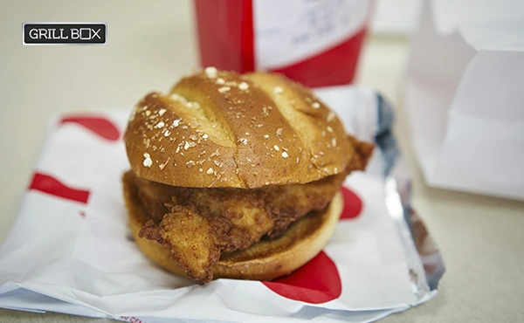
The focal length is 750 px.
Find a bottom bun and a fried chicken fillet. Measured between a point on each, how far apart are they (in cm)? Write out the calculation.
Bottom bun: at (252, 256), depth ≈ 34.5 cm
Fried chicken fillet: at (234, 164), depth ≈ 32.6 cm
Difference in the image plane ≈ 4.3 cm
Depth difference = 34.5 - 32.6 = 1.9 cm
Total distance = √(difference in the image plane² + depth difference²) = √(4.3² + 1.9²) = 4.7 cm
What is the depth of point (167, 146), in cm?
33.4
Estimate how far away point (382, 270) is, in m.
0.37
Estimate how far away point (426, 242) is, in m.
0.39
